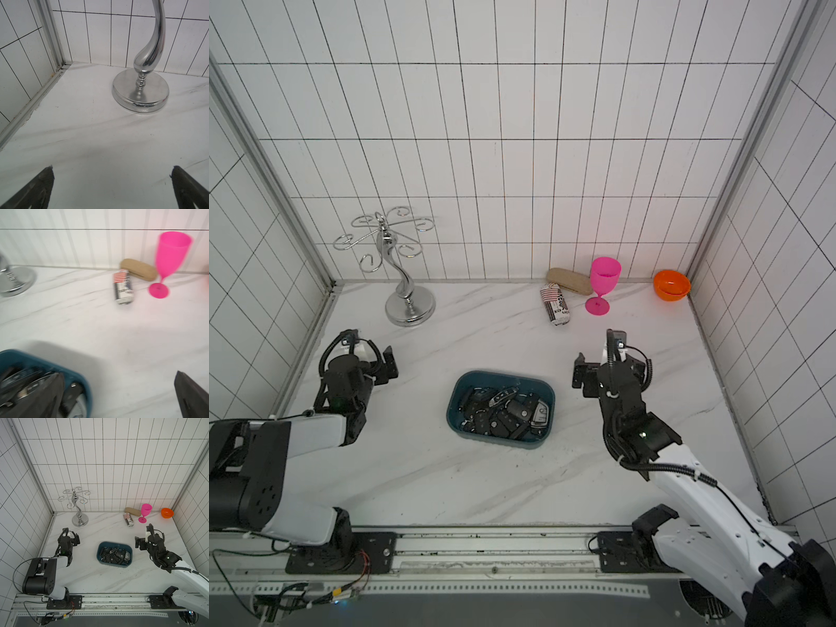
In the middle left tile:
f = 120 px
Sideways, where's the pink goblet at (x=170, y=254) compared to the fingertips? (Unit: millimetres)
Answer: right by 131
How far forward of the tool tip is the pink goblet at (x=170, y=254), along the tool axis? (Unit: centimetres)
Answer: 27.2
